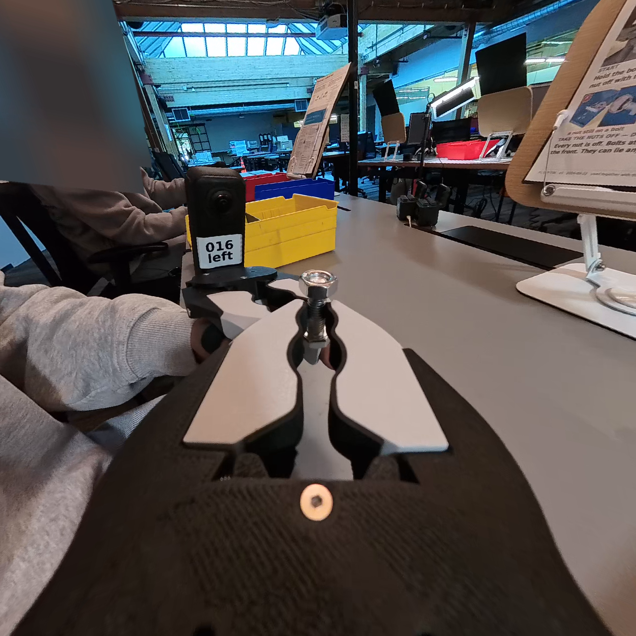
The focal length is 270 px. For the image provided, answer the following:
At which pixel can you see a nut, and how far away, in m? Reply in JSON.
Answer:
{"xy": [316, 339], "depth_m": 0.141}

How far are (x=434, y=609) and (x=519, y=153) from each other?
472 millimetres

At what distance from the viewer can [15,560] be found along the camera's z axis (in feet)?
0.58

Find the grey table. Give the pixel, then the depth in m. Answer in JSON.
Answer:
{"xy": [447, 344], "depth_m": 0.314}

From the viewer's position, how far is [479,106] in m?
1.70

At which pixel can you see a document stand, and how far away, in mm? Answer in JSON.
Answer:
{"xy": [567, 292], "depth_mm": 374}

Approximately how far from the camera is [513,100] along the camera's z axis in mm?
1525

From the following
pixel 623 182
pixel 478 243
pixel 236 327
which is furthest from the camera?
pixel 478 243

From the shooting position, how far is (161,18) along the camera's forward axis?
13.346ft

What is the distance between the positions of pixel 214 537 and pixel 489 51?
7.506ft

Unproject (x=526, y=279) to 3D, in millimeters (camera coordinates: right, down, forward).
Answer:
(324, -60, 414)

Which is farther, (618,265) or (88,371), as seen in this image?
(618,265)

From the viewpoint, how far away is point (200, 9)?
418.9 centimetres

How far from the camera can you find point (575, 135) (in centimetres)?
29.7

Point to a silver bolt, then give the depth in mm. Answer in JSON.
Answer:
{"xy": [316, 309], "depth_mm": 131}

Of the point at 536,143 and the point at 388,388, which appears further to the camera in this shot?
the point at 536,143

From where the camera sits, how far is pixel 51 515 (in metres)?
0.21

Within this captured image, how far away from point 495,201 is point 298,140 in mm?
3150

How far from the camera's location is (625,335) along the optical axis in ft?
0.98

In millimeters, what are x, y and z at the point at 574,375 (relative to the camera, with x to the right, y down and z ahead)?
(250, 56, 260)
